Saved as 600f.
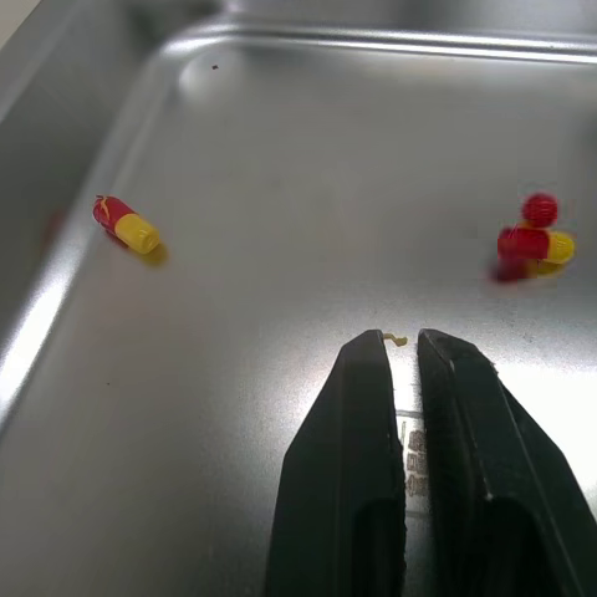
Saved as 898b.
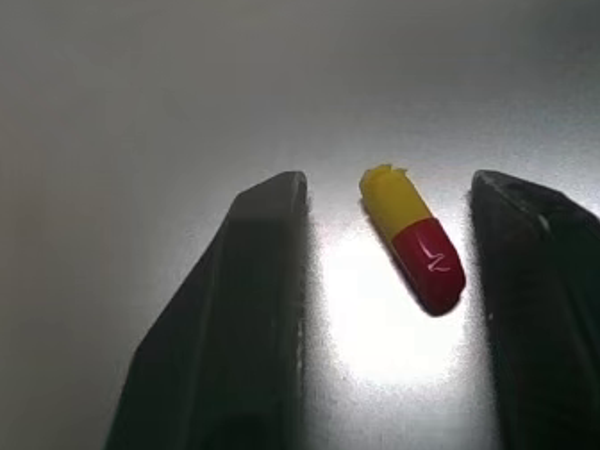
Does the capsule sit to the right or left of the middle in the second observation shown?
right
